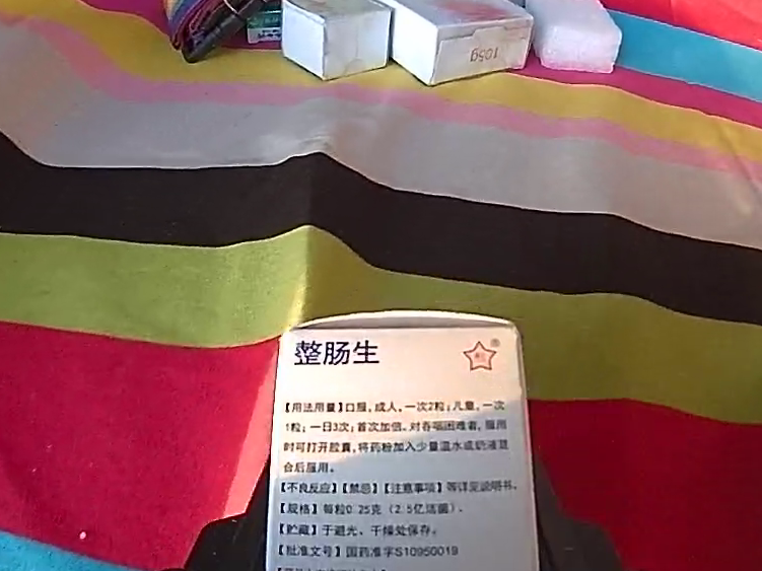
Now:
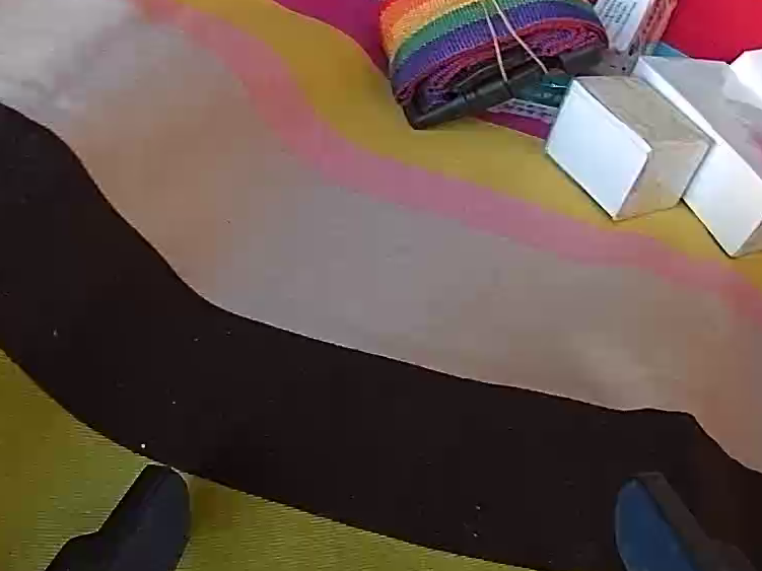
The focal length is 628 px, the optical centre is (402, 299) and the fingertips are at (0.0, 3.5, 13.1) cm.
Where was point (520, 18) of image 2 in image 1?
out of view
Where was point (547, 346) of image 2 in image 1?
[238, 145]
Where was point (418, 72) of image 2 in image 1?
[179, 24]
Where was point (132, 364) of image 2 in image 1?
out of view
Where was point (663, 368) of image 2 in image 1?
[313, 138]
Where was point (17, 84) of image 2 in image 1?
out of view
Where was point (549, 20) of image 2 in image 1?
out of view
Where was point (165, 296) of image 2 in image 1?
[10, 157]
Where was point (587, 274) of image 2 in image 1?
[284, 109]
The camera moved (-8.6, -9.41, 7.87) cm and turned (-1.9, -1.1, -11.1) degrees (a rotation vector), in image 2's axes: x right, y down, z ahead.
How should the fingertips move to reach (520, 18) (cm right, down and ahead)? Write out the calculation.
Match in image 1: out of view, so can't triangulate
Estimated depth ≈ 19.2 cm
Right of the camera ≈ 3.9 cm
Down from the camera ≈ -9.4 cm
Offset = (right, down, depth) − fingertips = (3.9, -9.4, 19.2) − (0.0, 3.5, 13.1) = (3.9, -12.9, 6.1) cm
Between the fingers? no
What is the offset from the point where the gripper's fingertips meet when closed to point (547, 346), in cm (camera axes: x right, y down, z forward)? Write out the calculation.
Match in image 1: (238, 145)
Lens distortion: small
Corrected for the turn = (238, 145) rotated by (1.9, 1.1, 11.1) degrees = (284, 96)
Shift in x = 284 − 547 = -263 px
Pixels from centre = 284 − 402 = -118 px
Depth = (focal length × move right − pixels from centre × move ahead) / shift = (628 × (-8.6) − (-118) × 7.87) / (-263) = (-5400.8 − (-928.66)) / (-263) = -4472.14 / (-263) = 17.0 cm
Right of the camera = (x − centre x) × depth / focal length = (547 − 402) × 17.0 / 628 = 3.9 cm
Down from the camera = (y − centre y) × depth / focal length = (346 − 299) × 17.0 / 628 = 1.3 cm
Offset = (right, down, depth) − fingertips = (3.9, 1.3, 17.0) − (0.0, 3.5, 13.1) = (3.9, -2.2, 3.9) cm
Between the fingers? no
